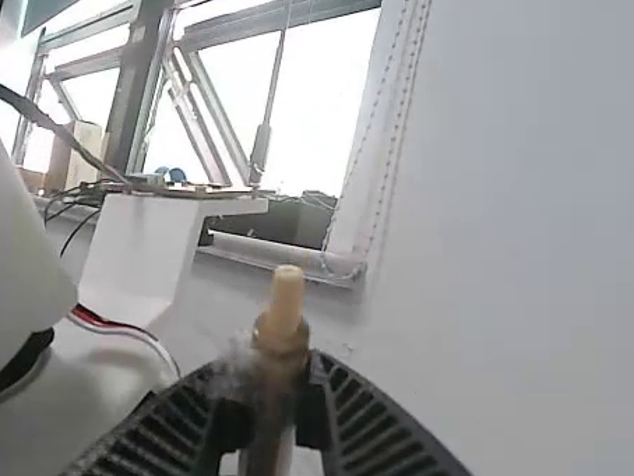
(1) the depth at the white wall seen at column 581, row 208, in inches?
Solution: 18.1 inches, roughly.
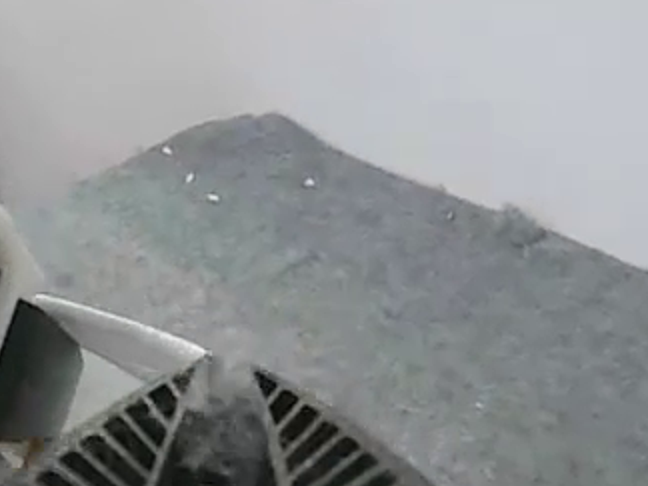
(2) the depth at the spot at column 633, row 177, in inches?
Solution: 18.5 inches, roughly.
